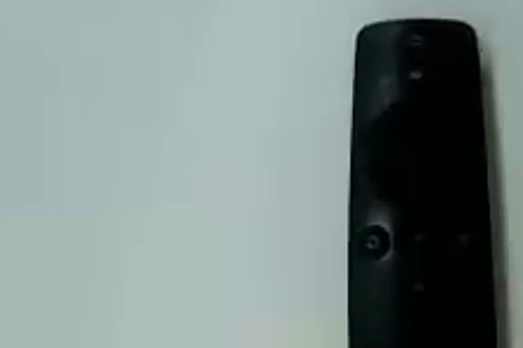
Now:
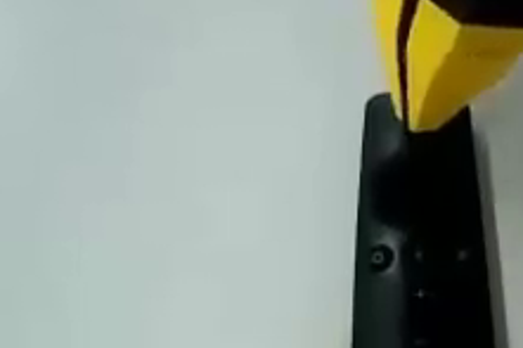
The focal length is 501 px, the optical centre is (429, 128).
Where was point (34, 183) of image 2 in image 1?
[41, 108]
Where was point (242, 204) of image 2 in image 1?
[258, 126]
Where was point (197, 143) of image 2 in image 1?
[208, 52]
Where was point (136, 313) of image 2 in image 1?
[155, 251]
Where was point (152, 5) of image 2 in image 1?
out of view
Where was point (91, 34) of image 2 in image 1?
out of view
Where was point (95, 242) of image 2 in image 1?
[108, 172]
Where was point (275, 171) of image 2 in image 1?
[293, 86]
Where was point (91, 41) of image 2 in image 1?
out of view
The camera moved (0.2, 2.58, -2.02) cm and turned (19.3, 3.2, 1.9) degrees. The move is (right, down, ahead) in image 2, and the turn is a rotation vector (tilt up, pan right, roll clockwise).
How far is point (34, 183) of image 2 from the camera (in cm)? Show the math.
Match in image 1: (41, 108)
Lens distortion: too large to triangulate
Depth: about 16.7 cm
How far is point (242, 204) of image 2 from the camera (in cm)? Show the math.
Match in image 1: (258, 126)
Lens distortion: too large to triangulate
Depth: about 16.5 cm
